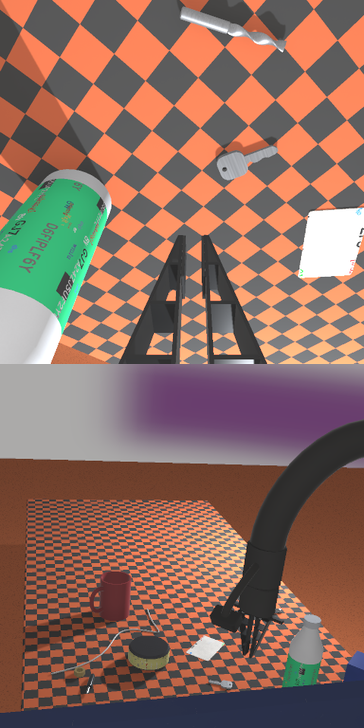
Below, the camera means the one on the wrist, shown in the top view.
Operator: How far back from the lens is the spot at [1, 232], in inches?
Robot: I'd say 6.9 inches.
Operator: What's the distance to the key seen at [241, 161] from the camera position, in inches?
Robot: That's 8.7 inches.
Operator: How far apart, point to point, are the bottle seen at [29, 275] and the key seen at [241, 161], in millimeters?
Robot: Around 157 millimeters, point to point.
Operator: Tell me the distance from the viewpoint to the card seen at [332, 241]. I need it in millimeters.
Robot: Its depth is about 265 millimeters.
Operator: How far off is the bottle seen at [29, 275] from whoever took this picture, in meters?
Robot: Roughly 0.147 meters from the viewpoint.
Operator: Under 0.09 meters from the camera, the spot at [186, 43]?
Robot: Nope.
